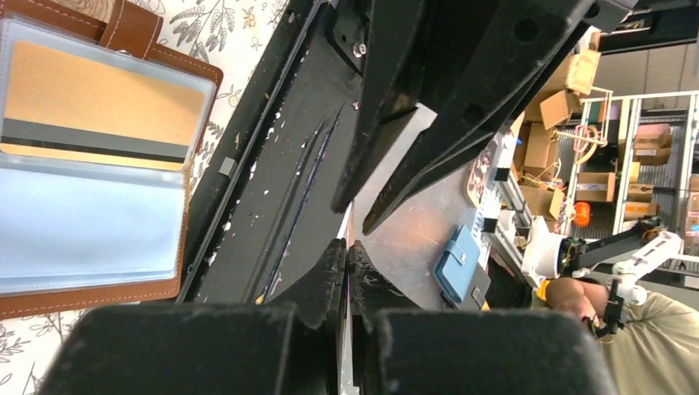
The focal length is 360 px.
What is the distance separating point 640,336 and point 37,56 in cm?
133.2

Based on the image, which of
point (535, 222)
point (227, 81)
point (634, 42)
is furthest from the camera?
point (634, 42)

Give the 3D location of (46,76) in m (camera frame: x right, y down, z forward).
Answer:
(-0.138, -0.057, 0.159)

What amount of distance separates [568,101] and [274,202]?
3.064 m

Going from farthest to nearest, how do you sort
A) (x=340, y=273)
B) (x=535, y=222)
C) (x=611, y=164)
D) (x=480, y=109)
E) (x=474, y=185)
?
(x=611, y=164)
(x=535, y=222)
(x=474, y=185)
(x=480, y=109)
(x=340, y=273)

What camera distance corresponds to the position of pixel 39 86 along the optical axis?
16.0 cm

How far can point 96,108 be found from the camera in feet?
0.585

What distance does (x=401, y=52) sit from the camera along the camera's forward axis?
0.129 metres

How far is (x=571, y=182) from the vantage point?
3274 millimetres

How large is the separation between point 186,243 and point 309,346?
234 millimetres

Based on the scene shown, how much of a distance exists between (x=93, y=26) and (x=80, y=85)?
0.095 ft

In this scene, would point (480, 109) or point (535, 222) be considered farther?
point (535, 222)

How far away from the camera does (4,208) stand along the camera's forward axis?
16.7 cm

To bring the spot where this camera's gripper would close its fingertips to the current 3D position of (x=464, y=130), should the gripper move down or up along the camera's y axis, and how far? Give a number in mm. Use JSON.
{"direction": "up", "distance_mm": 45}

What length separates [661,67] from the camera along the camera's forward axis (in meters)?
3.599

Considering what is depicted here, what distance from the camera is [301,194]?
1.054 feet

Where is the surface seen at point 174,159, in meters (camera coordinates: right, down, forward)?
(-0.111, -0.026, 0.221)

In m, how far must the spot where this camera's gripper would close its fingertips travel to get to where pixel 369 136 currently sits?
0.048

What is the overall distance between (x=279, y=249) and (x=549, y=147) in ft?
10.277

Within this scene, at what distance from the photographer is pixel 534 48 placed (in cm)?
10.4

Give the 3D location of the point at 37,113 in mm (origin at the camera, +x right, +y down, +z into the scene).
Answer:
(-147, -41, 164)

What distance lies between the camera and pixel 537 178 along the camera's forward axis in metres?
2.861

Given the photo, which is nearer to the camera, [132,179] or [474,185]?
[132,179]

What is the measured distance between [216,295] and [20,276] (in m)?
0.117

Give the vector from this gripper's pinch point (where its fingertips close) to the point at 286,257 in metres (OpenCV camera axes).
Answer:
(-0.055, 0.031, 0.163)

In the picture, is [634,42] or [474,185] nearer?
[474,185]

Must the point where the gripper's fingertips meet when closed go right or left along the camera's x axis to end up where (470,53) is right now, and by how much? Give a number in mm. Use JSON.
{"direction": "right", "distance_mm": 49}
